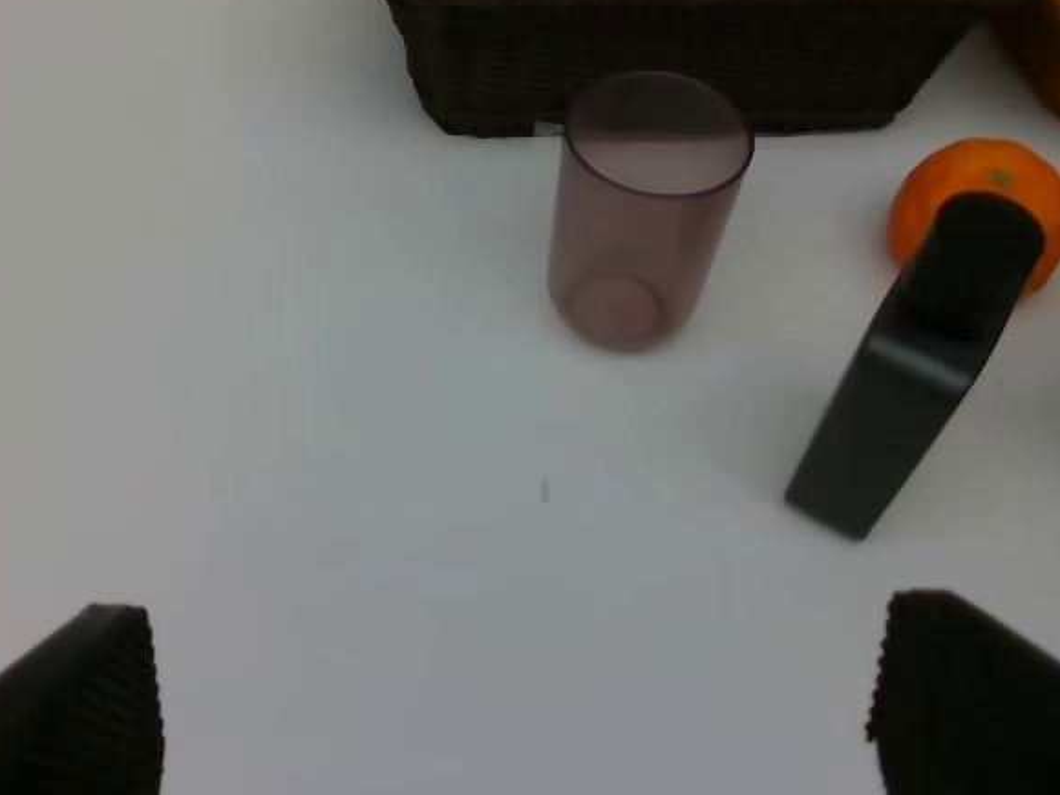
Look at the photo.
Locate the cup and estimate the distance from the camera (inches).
(646, 212), 15.2 inches

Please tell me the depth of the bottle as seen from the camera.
The depth is 13.3 inches.

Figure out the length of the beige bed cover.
There isn't a beige bed cover in this view.

